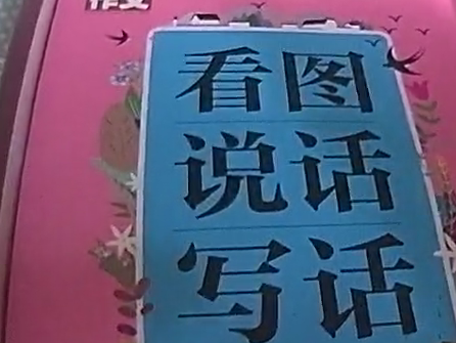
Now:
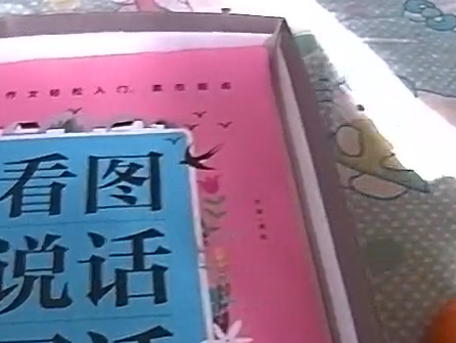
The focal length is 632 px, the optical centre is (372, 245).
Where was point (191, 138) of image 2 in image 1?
[391, 42]
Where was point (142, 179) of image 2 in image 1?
[346, 79]
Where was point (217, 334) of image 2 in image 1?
[449, 244]
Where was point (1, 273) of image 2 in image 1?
[198, 172]
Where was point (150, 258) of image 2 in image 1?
[370, 161]
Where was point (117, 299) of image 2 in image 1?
[338, 204]
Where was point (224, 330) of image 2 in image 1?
[455, 240]
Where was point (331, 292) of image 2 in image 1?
out of view
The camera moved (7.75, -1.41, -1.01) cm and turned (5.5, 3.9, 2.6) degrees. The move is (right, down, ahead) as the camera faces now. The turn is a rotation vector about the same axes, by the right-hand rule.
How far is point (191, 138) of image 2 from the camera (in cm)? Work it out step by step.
Match in image 1: (391, 42)
Lens distortion: too large to triangulate
Depth ≈ 31.3 cm
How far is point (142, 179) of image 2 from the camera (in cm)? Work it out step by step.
Match in image 1: (346, 79)
Lens distortion: too large to triangulate
Depth ≈ 29.0 cm
